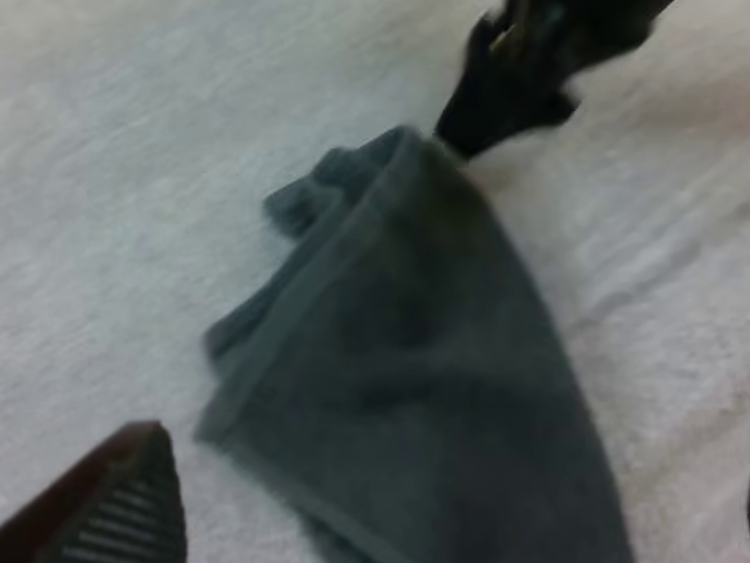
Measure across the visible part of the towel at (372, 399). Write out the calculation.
Real size ~ 15.0 cm
Opposite edges: (231, 457), (554, 327)
Size in the image = sqrt((554 - 231)**2 + (457 - 327)**2) = 348 px
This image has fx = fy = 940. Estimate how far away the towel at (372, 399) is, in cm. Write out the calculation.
Distance = focal length * real size / size in the image = 940 * 15.0 / 348 = 40.5 cm
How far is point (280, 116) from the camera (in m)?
0.489
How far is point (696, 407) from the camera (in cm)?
41.6
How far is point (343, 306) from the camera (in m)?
0.401
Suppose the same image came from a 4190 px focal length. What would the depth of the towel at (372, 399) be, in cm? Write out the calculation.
Distance = focal length * real size / size in the image = 4190 * 15.0 / 348 = 180.6 cm
